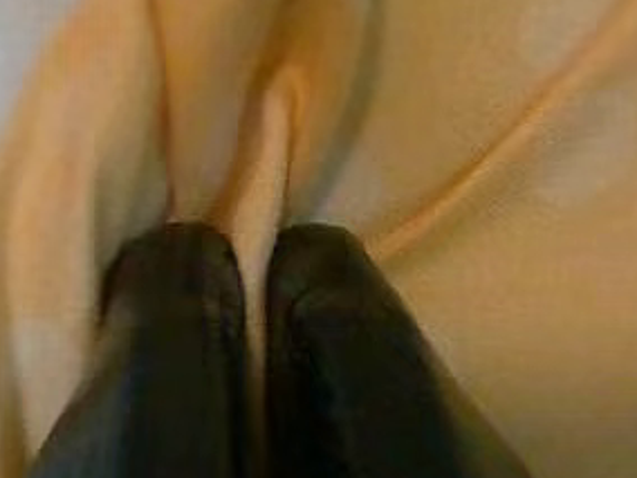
Say the depth of point (95,14). about 3.6 in
is point (429,218) further away than 7 in from cam no
Which is closer to where the photo was taken from, point (573,452) or point (297,353)? point (297,353)
I want to know how far point (149,265) is from the camera. about 3.2 in
point (310,111) further than 1.5 in from cam yes
How far do you reckon point (149,265) is from point (539,216)? about 1.6 in
Guess how far point (539,216) is from the lens. about 3.9 in
How far are point (297,353) and point (95,14) from each other? about 1.6 in
